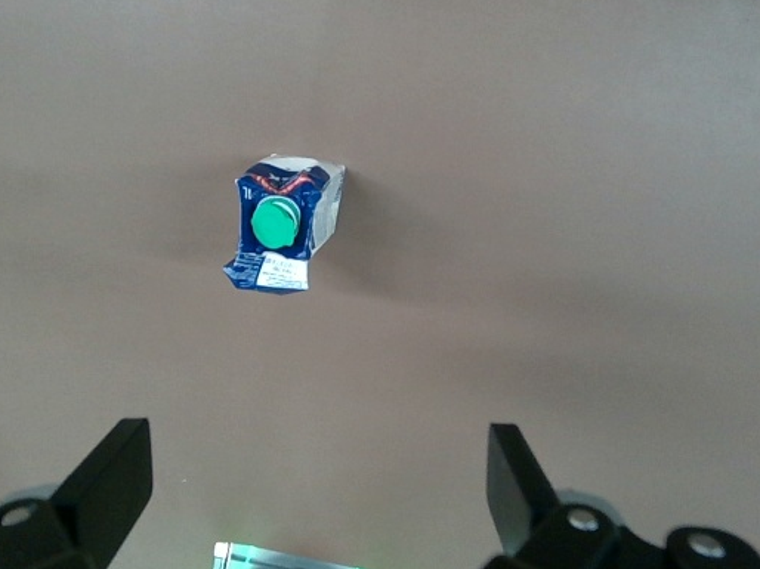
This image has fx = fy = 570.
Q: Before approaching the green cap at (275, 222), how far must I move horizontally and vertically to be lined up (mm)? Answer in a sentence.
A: Lining the jaws up with the green cap at (275, 222) requires a translation of 45 mm left and 38 mm up.
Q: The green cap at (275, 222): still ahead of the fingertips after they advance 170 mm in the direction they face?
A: Yes
